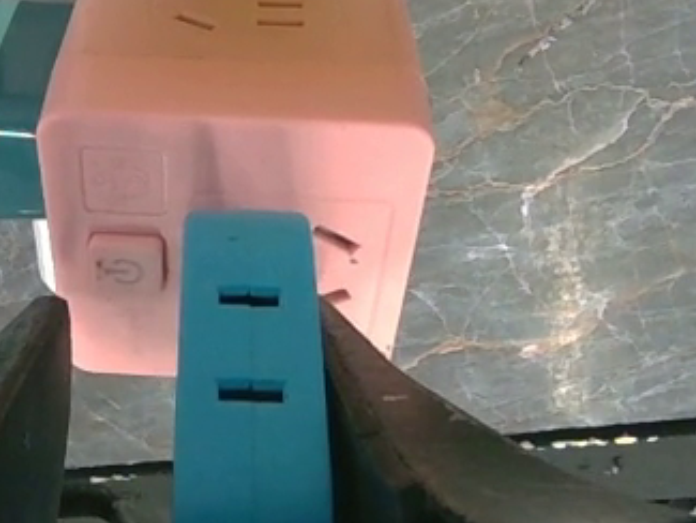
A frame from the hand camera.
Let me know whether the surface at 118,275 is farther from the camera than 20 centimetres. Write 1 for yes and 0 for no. 0
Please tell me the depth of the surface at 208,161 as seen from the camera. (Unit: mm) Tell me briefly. Along the camera's viewing axis, the surface at 208,161 is 135 millimetres out.
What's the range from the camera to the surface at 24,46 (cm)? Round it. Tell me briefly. The range from the camera to the surface at 24,46 is 16 centimetres.
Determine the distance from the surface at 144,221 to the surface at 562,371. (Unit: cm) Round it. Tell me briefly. Measured in 3D, the distance from the surface at 144,221 to the surface at 562,371 is 20 centimetres.
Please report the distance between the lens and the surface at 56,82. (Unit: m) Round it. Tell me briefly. Measured from the camera, the surface at 56,82 is 0.14 metres away.
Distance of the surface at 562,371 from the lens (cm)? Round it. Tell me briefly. The depth of the surface at 562,371 is 31 centimetres.
